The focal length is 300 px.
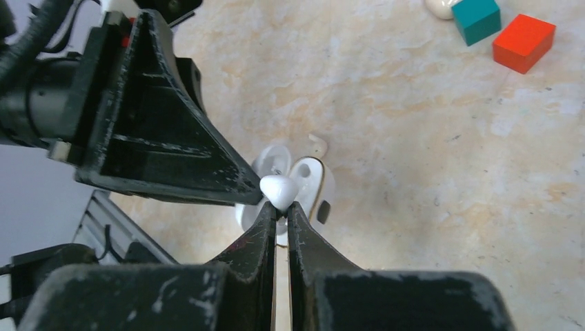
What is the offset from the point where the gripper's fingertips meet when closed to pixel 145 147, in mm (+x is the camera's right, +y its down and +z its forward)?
(-73, -31, 6)

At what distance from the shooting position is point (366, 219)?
256mm

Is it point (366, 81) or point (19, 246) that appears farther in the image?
point (19, 246)

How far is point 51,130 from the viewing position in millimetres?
168

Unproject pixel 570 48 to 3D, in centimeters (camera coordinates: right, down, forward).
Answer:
(19.2, -8.2, 20.4)

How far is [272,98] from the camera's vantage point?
14.23 inches

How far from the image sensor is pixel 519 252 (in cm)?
19.2

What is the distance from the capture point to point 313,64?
337 millimetres

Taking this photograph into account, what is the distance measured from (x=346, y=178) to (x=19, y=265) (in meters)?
0.32

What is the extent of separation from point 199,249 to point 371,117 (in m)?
0.26

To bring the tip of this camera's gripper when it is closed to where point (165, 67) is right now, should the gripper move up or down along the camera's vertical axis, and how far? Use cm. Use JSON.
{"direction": "up", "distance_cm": 7.4}

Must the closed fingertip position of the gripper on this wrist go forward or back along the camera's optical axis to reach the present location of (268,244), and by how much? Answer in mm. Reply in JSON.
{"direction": "back", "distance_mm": 57}

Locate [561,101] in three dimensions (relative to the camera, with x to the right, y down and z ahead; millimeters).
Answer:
(182, -45, 199)

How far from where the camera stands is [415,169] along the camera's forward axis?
0.798 ft

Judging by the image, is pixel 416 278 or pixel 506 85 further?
pixel 506 85

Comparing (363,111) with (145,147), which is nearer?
(145,147)

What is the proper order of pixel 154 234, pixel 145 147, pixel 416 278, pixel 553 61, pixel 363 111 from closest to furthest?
pixel 416 278 → pixel 145 147 → pixel 553 61 → pixel 363 111 → pixel 154 234

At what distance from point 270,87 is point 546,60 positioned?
26.2cm

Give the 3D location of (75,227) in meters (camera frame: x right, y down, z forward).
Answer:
(-0.428, 0.118, 0.582)

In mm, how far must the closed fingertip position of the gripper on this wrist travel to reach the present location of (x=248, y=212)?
22

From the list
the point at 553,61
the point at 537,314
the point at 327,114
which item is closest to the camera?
the point at 537,314

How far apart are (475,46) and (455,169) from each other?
10.4 centimetres

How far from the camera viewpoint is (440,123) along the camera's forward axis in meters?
0.24

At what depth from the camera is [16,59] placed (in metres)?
0.16

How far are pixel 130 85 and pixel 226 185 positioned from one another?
0.241 ft

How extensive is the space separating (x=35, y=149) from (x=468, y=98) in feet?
2.05

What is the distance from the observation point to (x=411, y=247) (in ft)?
0.76
